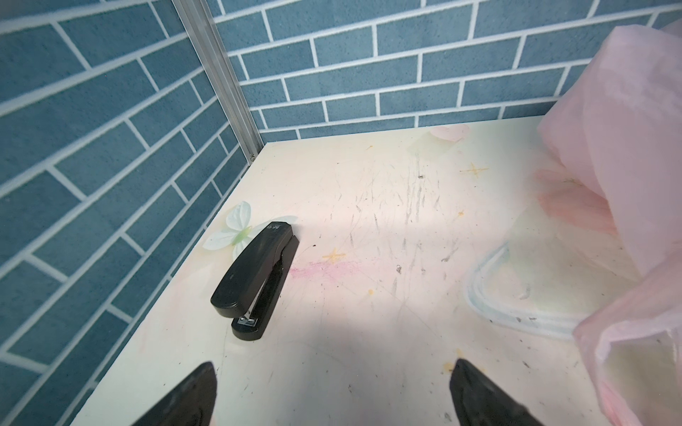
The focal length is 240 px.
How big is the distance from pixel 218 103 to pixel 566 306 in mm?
513

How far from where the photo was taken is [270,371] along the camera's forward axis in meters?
0.186

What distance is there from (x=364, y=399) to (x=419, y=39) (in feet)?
1.350

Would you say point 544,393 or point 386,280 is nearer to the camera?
point 544,393

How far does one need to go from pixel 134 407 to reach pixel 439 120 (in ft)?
1.653

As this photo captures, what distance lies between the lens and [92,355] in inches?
9.91

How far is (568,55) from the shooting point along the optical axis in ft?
1.029

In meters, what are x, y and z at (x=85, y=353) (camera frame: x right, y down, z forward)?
(-0.255, 0.115, 0.246)

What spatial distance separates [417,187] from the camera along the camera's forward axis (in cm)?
29.1

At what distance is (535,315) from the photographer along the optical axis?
0.174m

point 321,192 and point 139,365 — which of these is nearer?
point 139,365

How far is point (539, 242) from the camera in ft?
0.691

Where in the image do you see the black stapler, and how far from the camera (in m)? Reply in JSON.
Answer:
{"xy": [257, 277], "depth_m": 0.196}

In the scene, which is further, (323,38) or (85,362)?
(323,38)

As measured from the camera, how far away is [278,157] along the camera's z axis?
1.366ft

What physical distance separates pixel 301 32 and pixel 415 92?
0.194 metres

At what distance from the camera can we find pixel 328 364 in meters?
0.181

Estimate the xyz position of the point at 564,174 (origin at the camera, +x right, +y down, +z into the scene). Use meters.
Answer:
(0.252, -0.059, 0.258)
